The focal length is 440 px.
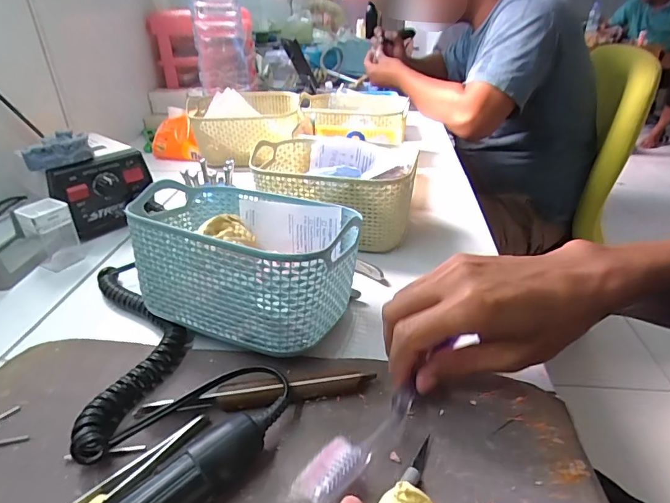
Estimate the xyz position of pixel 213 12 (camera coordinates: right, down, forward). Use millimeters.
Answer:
(-185, -365, 661)

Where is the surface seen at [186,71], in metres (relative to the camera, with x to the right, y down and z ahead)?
(-0.288, -0.350, 0.845)

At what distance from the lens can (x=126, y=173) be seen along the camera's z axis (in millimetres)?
482

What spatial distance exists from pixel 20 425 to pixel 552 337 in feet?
1.082

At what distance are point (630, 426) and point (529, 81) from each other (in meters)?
0.970

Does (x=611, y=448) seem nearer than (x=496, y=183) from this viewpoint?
No

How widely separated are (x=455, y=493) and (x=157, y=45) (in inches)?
35.33

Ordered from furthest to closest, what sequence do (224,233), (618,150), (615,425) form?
1. (615,425)
2. (618,150)
3. (224,233)

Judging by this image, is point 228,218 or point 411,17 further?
point 411,17

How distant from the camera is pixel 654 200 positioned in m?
2.328

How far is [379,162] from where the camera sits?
47.1 centimetres

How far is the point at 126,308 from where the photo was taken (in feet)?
1.215

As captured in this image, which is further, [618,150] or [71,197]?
[618,150]

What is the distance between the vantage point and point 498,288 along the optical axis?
0.829 feet

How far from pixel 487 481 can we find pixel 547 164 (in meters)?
0.923

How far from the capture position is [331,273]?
293 millimetres

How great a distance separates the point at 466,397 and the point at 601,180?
903 millimetres

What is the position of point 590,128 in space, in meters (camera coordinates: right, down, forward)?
(0.589, -0.284, 0.997)

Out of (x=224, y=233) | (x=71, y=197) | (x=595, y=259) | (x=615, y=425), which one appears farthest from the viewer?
(x=615, y=425)

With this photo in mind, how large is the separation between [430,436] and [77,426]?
0.204 m

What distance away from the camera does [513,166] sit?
101.3cm

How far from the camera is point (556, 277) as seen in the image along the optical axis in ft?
0.868

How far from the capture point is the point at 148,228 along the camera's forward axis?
30.1 cm
